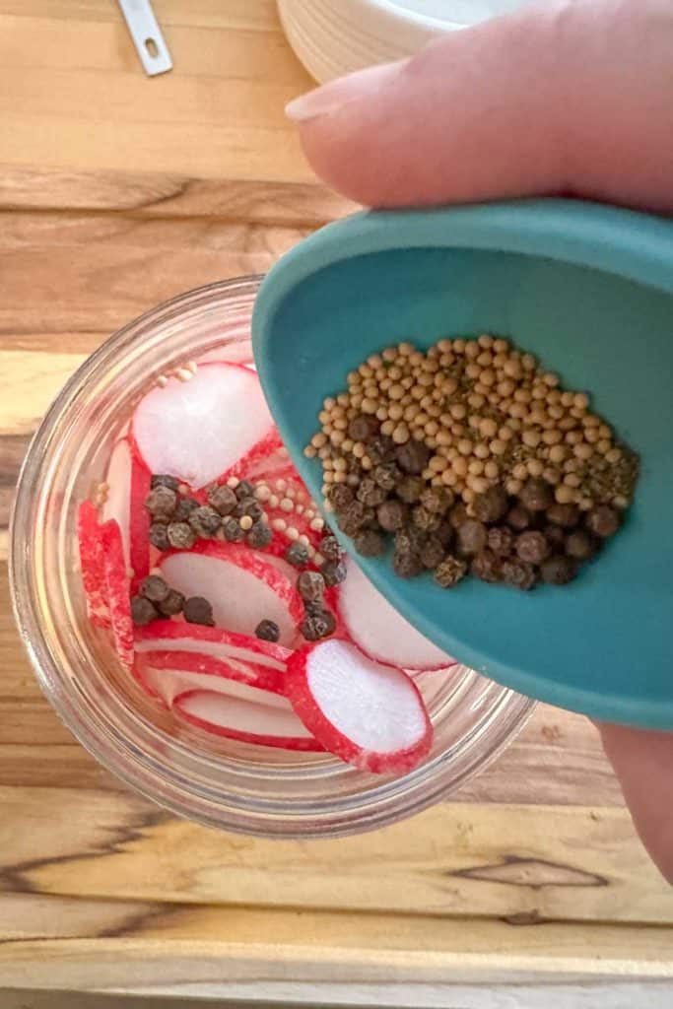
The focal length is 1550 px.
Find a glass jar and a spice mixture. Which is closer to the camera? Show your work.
Glass jar: pixel (96, 664), depth ≈ 24.6 cm
Spice mixture: pixel (471, 465), depth ≈ 21.2 cm
Comparison: 21.2 < 24.6
Closer to the camera: spice mixture
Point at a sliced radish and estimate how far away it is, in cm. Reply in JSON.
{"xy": [129, 506], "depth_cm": 25.0}
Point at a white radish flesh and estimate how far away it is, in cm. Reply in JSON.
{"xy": [360, 706], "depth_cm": 24.0}
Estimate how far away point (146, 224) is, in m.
0.270
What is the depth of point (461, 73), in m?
0.185
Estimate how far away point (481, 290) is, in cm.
19.7
